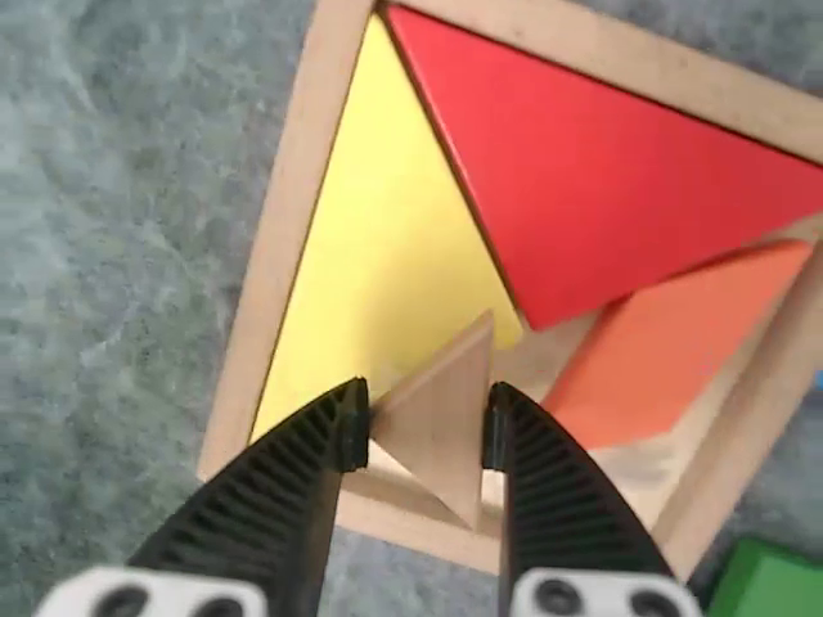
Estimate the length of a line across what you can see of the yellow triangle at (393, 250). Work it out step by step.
True span ≈ 4.5 cm
Opposite edges: (310, 227), (502, 282)
Span in pixels = √((502 - 310)² + (282 - 227)²) = 200 px
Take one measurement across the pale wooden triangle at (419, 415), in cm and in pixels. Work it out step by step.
True span ≈ 2.3 cm
Opposite edges: (373, 412), (482, 421)
Span in pixels = √((482 - 373)² + (421 - 412)²) = 109 px
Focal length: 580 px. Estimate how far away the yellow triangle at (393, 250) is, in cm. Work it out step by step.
Depth = focal length × true span / span in pixels = 580 × 4.5 / 200 = 13.1 cm
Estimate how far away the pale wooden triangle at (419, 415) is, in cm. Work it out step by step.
Depth = focal length × true span / span in pixels = 580 × 2.3 / 109 = 12.2 cm
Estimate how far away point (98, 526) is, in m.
0.159
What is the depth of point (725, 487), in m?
0.142
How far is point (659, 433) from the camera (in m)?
0.137
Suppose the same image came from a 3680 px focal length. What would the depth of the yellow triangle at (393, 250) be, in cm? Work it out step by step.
Depth = focal length × true span / span in pixels = 3680 × 4.5 / 200 = 82.8 cm
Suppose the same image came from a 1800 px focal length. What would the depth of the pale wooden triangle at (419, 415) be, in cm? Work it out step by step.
Depth = focal length × true span / span in pixels = 1800 × 2.3 / 109 = 38.0 cm
